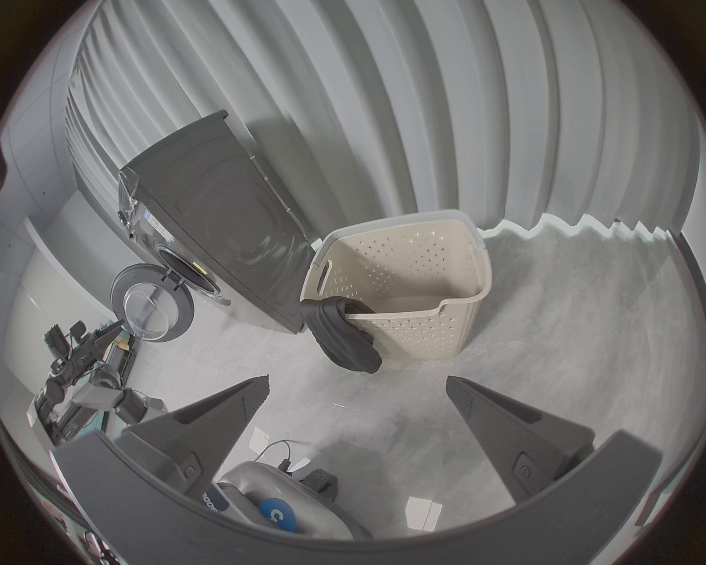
closest to cam between the spot at pixel <465, 302> and the spot at pixel <360, 288>?
The spot at pixel <465, 302>
please estimate depth for the spot at pixel <284, 441>
Give it in mm.
537 mm
For this image, determine the depth of the spot at pixel <464, 388>. Give it in mm.
82 mm
